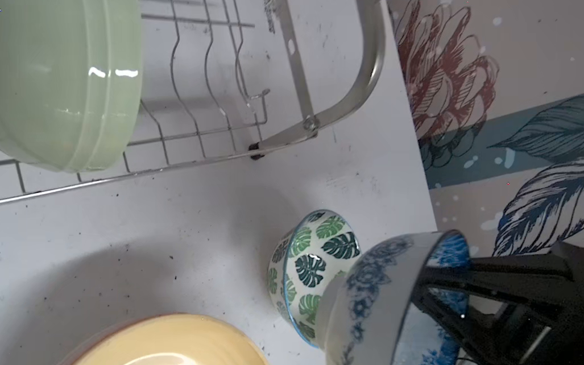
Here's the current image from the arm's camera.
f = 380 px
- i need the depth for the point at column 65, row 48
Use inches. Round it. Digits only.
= 5
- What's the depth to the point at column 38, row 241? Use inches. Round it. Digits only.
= 9
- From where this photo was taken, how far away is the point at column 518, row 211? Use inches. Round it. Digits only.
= 27
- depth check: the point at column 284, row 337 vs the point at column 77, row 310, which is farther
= point at column 284, row 337
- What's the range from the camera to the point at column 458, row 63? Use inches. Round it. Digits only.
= 28
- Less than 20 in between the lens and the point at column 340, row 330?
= yes
